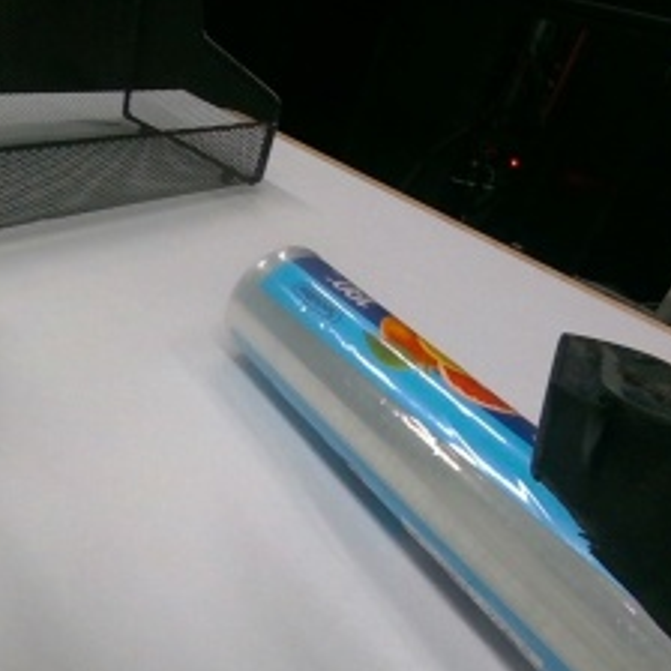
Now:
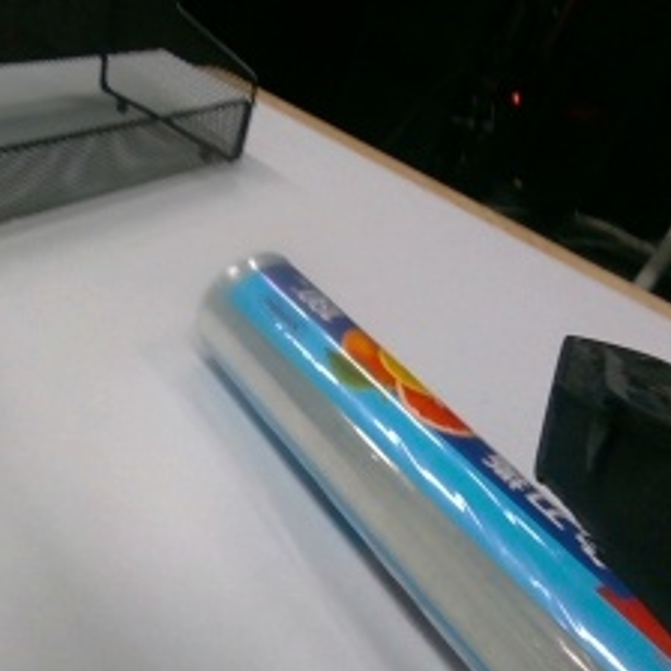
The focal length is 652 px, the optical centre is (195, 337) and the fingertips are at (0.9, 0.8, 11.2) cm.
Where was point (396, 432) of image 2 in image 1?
[438, 412]
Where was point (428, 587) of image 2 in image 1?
[479, 567]
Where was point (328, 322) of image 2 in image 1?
[363, 307]
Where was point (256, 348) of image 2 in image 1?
[288, 337]
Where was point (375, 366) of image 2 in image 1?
[415, 349]
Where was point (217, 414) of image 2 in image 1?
[245, 408]
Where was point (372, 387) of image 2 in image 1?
[412, 370]
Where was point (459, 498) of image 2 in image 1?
[507, 475]
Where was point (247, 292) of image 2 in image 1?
[279, 281]
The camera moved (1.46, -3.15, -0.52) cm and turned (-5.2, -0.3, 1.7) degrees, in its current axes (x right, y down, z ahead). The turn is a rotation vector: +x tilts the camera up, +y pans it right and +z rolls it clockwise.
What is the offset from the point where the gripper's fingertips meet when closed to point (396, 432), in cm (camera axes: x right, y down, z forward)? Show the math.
Same point in image 1: (438, 412)
Lens distortion: small
Without the rotation = (438, 412) rotated by (5.2, 0.3, -1.7) degrees = (442, 345)
Disparity in y = 345 - 432 = -87 px
Pixels from centre = 345 - 337 = 8 px
Depth = (focal length * move down - pixels from centre * move ahead) / disparity = (652 * (-3.15) - 8 * (-0.52)) / (-87) = (-2053.8 - (-4.16)) / (-87) = -2049.64 / (-87) = 23.6 cm
Right of the camera = (x - centre x) * depth / focal length = (396 - 195) * 23.6 / 652 = 7.3 cm
Down from the camera = (y - centre y) * depth / focal length = (432 - 337) * 23.6 / 652 = 3.4 cm
From the fingertips = (right, down, depth) - fingertips = (7.3, 3.4, 23.6) - (0.9, 0.8, 11.2) = (6.4, 2.6, 12.4) cm
Between the fingers? no
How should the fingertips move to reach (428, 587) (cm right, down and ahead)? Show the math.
Same point in image 1: (479, 567)
Lens distortion: small
Without the rotation = (479, 567) rotated by (5.2, 0.3, -1.7) degrees = (481, 495)
Disparity in y = 495 - 587 = -92 px
Pixels from centre = 495 - 337 = 158 px
Depth = (focal length * move down - pixels from centre * move ahead) / disparity = (652 * (-3.15) - 158 * (-0.52)) / (-92) = (-2053.8 - (-82.16)) / (-92) = -1971.64 / (-92) = 21.4 cm
Right of the camera = (x - centre x) * depth / focal length = (428 - 195) * 21.4 / 652 = 7.6 cm
Down from the camera = (y - centre y) * depth / focal length = (587 - 337) * 21.4 / 652 = 8.2 cm
From the fingertips = (right, down, depth) - fingertips = (7.6, 8.2, 21.4) - (0.9, 0.8, 11.2) = (6.7, 7.4, 10.2) cm
Between the fingers? no
